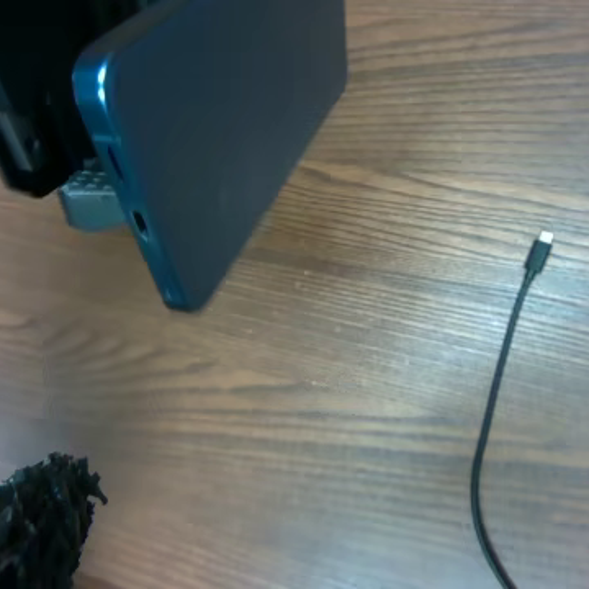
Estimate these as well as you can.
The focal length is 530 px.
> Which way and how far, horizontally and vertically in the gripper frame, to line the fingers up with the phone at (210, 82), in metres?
left: 0.043 metres, up: 0.063 metres
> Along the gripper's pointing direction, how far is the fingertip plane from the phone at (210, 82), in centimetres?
9.9 centimetres
